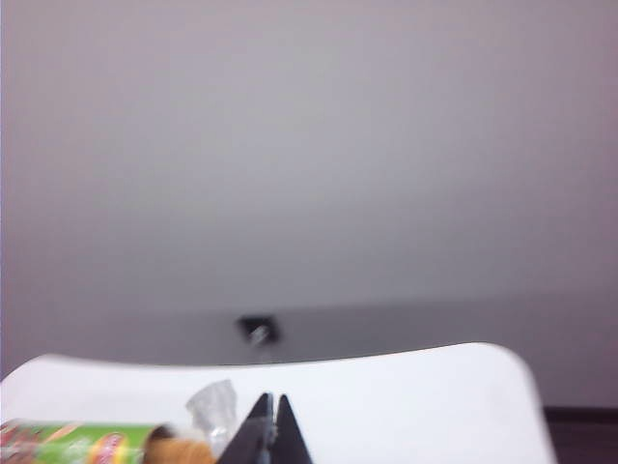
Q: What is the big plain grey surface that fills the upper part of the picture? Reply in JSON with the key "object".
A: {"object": "wall"}
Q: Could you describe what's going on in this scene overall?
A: The camera looks low across a pale table with rounded corners toward a plain grey wall. A few things sit near the bottom left, including a colourful green package and a see-through crumpled-looking piece, with dark gripper tips poking in at the bottom edge. The picture is rather blurry.
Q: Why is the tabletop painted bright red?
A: The tabletop isn't red; it's white.
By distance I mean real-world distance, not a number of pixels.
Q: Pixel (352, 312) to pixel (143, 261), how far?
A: approximately 47.7 centimetres
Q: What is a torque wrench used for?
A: It tightens bolts or nuts to a specific, controlled amount of turning force.
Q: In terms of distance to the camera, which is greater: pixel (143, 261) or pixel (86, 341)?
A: pixel (86, 341)
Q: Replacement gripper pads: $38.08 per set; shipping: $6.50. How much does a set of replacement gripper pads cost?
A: $38.08 per set
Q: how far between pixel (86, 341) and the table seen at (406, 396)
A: approximately 103.8 centimetres
